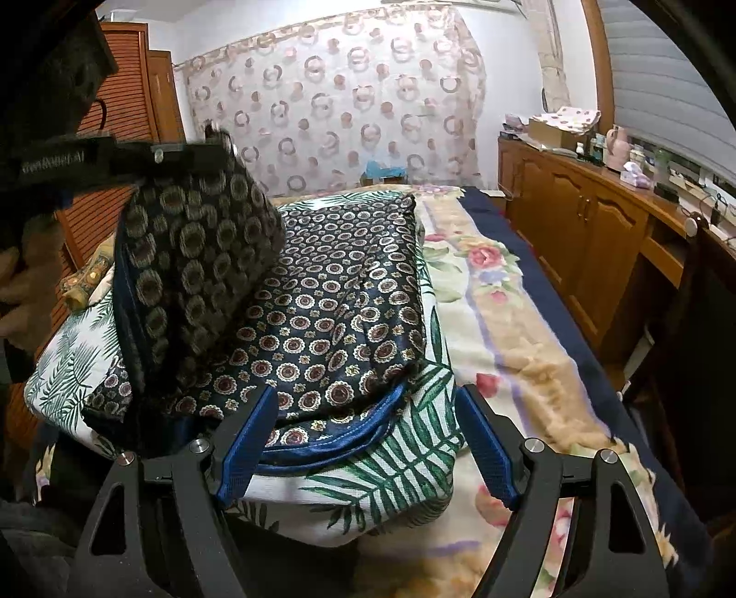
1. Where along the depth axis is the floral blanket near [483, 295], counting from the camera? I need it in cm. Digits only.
62.9
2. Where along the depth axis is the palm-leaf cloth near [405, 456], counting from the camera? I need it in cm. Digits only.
13.3
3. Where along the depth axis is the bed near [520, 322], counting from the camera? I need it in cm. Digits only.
54.5
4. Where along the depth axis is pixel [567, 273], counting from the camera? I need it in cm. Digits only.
116.5
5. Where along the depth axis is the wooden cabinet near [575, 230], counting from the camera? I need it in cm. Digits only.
102.2
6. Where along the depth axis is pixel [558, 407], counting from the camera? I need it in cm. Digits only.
37.2
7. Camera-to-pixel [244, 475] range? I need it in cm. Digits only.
7.3
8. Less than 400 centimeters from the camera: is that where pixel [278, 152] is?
Yes
